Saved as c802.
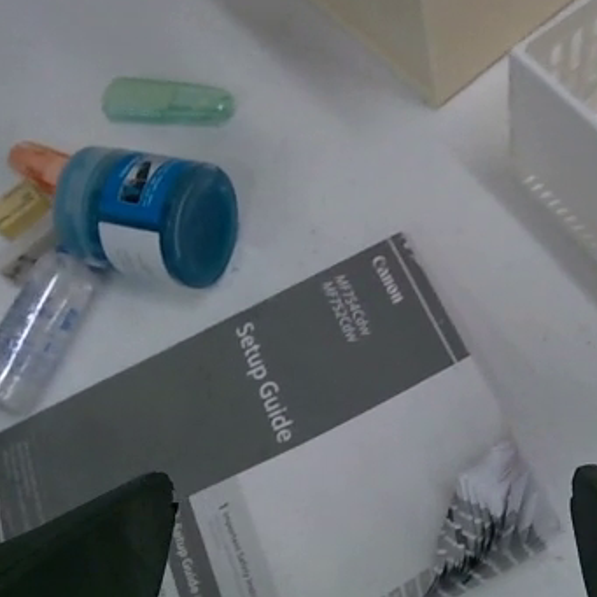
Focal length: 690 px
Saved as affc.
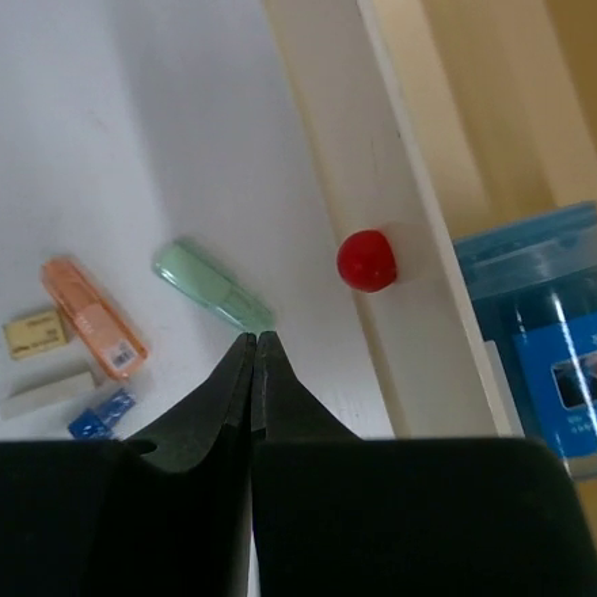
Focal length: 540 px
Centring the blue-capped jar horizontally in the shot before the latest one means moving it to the right.
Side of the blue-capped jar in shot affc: right.
